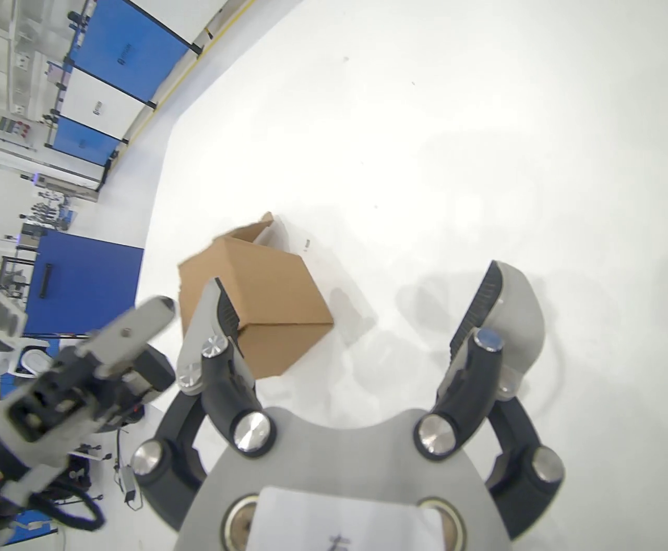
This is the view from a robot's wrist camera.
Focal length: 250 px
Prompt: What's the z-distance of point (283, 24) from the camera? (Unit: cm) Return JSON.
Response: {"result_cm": 35.9}

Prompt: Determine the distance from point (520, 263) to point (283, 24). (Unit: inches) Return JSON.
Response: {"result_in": 18.1}

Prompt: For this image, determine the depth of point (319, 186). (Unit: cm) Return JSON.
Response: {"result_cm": 24.8}

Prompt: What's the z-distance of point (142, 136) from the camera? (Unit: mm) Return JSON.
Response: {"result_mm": 3543}

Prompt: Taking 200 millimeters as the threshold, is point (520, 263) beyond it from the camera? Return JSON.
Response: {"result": false}

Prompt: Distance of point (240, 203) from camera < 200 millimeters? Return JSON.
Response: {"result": false}

